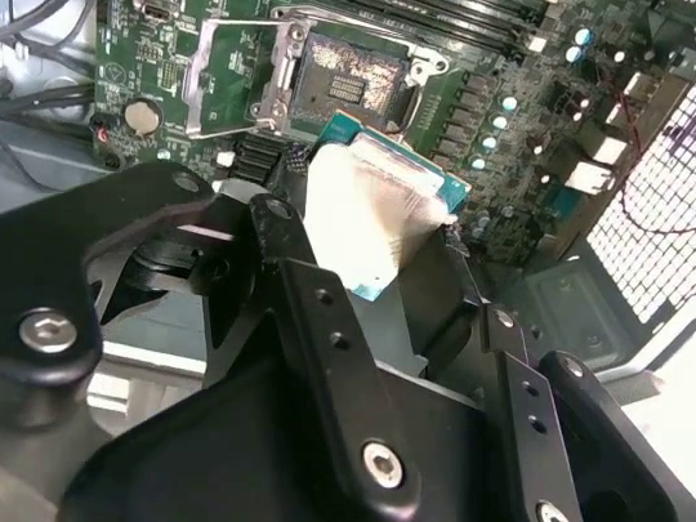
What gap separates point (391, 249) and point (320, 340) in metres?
0.082

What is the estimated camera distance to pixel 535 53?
28.3 cm

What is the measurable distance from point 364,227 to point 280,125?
7.00 inches

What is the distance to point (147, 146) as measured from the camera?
0.316 metres

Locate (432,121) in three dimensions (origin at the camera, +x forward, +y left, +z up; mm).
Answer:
(308, -51, 84)

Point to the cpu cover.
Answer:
[196,75]

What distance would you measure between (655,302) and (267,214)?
0.734 feet

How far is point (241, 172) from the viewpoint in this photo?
324 millimetres

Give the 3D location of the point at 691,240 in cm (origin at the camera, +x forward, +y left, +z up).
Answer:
(24.1, -16.0, 1.0)

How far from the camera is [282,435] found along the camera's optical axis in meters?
0.068

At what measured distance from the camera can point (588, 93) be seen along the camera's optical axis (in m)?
0.296

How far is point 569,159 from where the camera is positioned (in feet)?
1.004

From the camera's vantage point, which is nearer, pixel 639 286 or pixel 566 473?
pixel 566 473

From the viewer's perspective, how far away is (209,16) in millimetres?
270

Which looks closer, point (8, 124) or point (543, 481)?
point (543, 481)

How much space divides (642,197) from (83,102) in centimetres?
33.0

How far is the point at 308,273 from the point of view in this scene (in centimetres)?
9.1

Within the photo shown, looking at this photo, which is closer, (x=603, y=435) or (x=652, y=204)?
(x=603, y=435)
